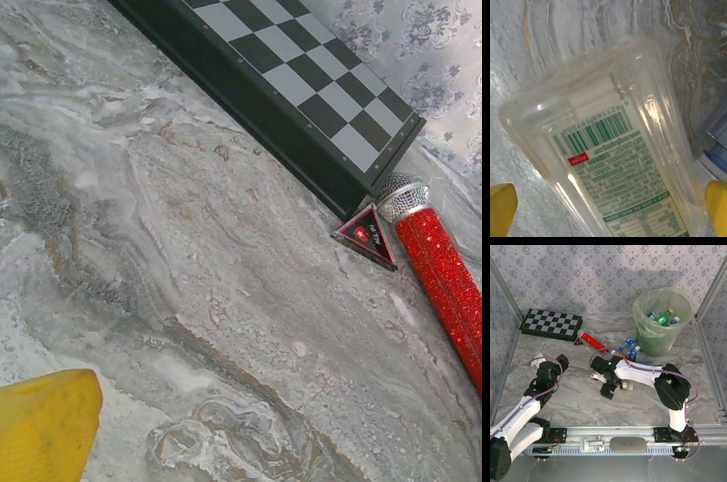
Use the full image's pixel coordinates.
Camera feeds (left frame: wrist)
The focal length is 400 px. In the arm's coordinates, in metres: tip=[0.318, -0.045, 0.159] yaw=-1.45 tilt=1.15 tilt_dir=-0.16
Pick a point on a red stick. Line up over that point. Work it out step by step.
Red stick: at (451, 291)
Going straight down, the gripper lands at: (146, 456)
Error right in the image ≈ 0.214 m
Error up in the image ≈ 0.132 m
Image right, in the arm's axes = (cos(yaw), sin(yaw)) = (cos(-1.45), sin(-1.45)) = (0.121, -0.993)
Image up, in the arm's axes = (-sin(yaw), cos(yaw)) = (0.993, 0.121)
Move = error right × image right + error up × image up = 0.214 × (0.121, -0.993) + 0.132 × (0.993, 0.121) = (0.157, -0.197) m
New position = tip + move = (0.318, -0.045) + (0.157, -0.197) = (0.475, -0.242) m
Distance to move = √(0.157² + (-0.197)²) = 0.252 m
Lined up to begin with (within 0.02 m)? 0.252 ≥ 0.02, so no
